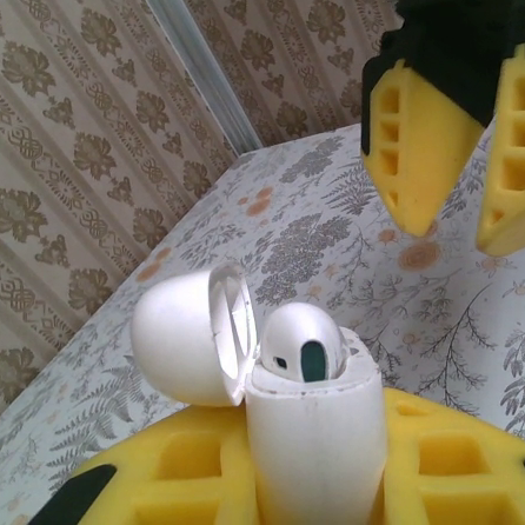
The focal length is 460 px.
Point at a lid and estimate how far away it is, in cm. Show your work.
Location: (193, 321)
Edge pixels: (181, 276), (208, 405)
Span in pixels = sqrt((208 - 181)**2 + (405 - 276)**2) = 132 px
True span ~ 2.1 cm
Depth = focal length * true span / span in pixels = 460 * 2.1 / 132 = 7.3 cm
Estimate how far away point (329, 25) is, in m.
0.72
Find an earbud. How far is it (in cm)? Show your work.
Location: (303, 345)
Edge pixels: (264, 333), (346, 353)
Span in pixels = sqrt((346 - 264)**2 + (353 - 333)**2) = 84 px
True span ~ 1.3 cm
Depth = focal length * true span / span in pixels = 460 * 1.3 / 84 = 7.1 cm
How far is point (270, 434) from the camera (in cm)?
6.5
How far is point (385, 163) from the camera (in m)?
0.18
